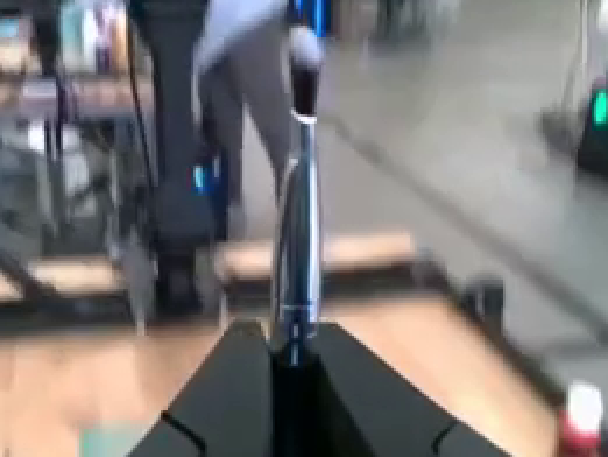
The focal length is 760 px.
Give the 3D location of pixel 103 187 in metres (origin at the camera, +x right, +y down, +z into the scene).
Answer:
(-0.821, -0.166, 3.019)

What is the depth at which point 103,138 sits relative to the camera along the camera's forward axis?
3286mm

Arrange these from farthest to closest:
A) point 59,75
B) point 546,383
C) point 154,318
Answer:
point 59,75 > point 154,318 > point 546,383

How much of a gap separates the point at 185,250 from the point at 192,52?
252mm

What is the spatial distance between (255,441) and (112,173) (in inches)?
123.32

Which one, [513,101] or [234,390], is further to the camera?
[513,101]

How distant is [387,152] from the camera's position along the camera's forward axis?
426.8 cm

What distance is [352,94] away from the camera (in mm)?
5365

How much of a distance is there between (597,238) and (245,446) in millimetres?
3526

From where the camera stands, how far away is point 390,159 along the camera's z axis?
4.188 meters

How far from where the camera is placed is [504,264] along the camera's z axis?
310.3 cm

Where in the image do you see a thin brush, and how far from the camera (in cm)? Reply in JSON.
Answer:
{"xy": [297, 213], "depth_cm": 10.5}

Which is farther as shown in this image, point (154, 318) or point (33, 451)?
point (154, 318)

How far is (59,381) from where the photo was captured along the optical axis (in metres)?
0.832

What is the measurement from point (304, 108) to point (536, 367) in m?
0.838

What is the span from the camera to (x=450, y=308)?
1038mm

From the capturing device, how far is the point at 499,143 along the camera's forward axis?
4516 mm

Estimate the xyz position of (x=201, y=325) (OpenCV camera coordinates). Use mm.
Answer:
(-133, 124, 962)
